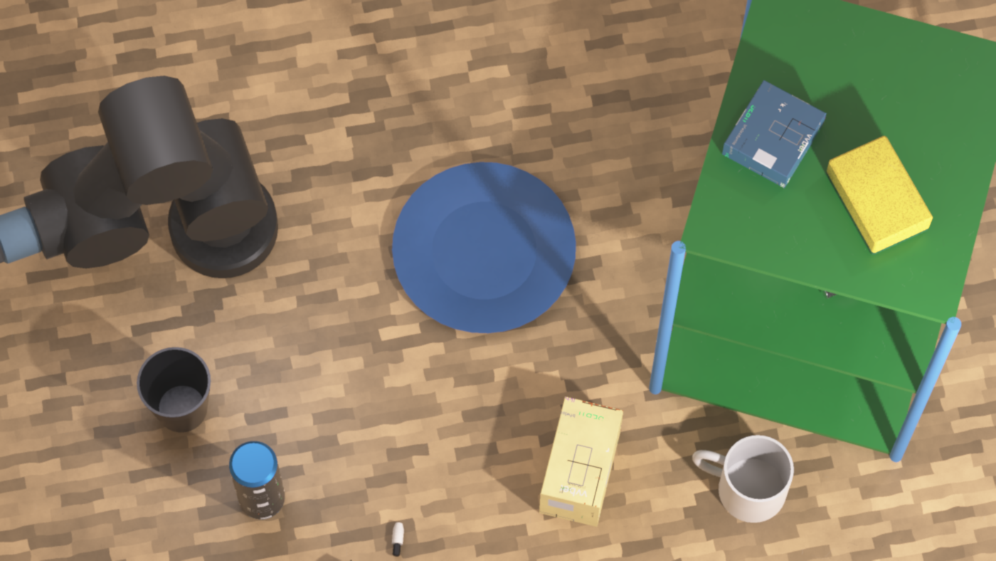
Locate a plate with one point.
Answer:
(484, 247)

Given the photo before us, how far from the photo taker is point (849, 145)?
2967mm

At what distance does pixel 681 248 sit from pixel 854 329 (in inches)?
11.66

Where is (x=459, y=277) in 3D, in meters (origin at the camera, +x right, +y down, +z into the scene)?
(-0.044, -0.004, 3.386)

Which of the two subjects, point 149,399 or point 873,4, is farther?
point 873,4

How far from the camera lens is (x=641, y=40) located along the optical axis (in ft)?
11.478

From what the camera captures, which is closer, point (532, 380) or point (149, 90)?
point (149, 90)

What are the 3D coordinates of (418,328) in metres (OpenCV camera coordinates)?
(-0.092, 0.056, 3.367)

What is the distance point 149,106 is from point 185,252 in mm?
316

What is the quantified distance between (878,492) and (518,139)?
597 mm

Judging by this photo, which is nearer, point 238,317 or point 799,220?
point 799,220

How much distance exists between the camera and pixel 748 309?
3136 millimetres

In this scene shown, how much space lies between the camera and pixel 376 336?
3364mm

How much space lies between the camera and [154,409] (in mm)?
3291

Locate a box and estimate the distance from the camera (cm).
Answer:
(774,134), 293.9 cm

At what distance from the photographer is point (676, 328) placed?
132.30 inches

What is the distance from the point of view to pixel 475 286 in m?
3.382

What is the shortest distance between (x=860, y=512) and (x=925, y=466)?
0.093 m

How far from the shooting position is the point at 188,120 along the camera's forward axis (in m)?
3.103
